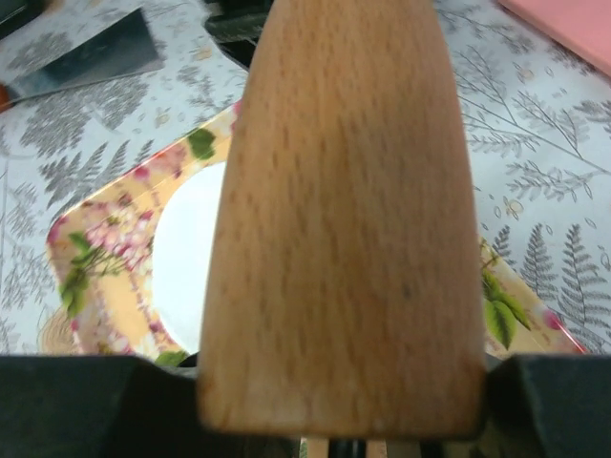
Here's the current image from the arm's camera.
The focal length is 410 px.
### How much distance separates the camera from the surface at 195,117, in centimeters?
~31.2 centimeters

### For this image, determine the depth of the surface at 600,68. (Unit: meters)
~0.248 meters

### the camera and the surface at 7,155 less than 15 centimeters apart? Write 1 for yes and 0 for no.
0

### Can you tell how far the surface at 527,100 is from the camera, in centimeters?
~25.3 centimeters

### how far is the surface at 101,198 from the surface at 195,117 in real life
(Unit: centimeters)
~8.6 centimeters

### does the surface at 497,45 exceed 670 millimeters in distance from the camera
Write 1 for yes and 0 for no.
0

